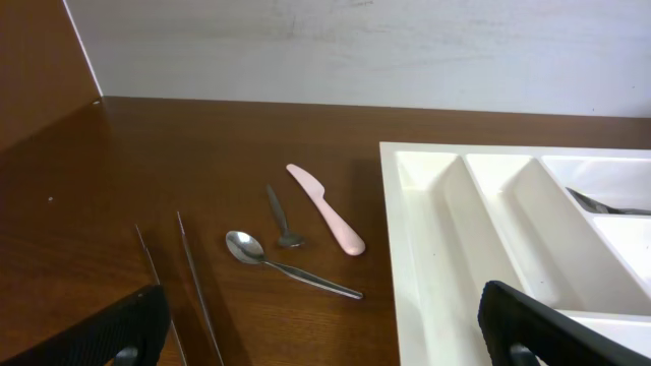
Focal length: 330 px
Farther from the gripper's fingertips: the spoon at (245, 247) or the thin metal utensil at (145, 249)? -> thin metal utensil
Where the tray at (489, 222) is the reference, is the thin metal utensil at (145, 249) right or left of it in the photo? -> left
Can you tell me whether moving the gripper 0.08 m forward would leave its fingertips short of the tray at (489, 222)? -> Yes
